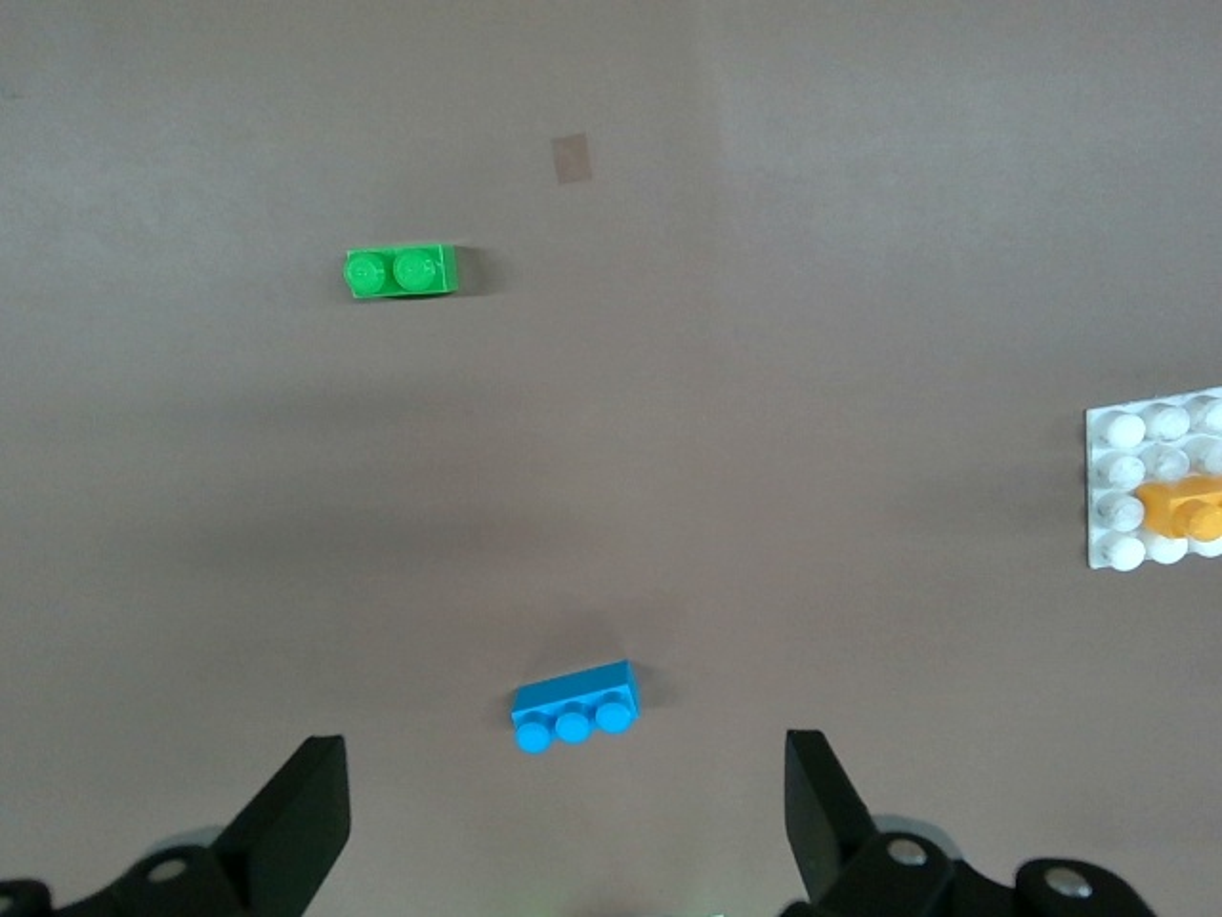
Prompt: If you read the image row by row starting at the bottom edge, which of the blue brick @ (575, 705) or the green brick @ (413, 268) comes up first?
Response: The blue brick.

Prompt: Suppose a camera move to centre the green brick @ (413, 268) is too small. Which side of centre will the green brick @ (413, 268) still be on, left or right?
Response: Left.

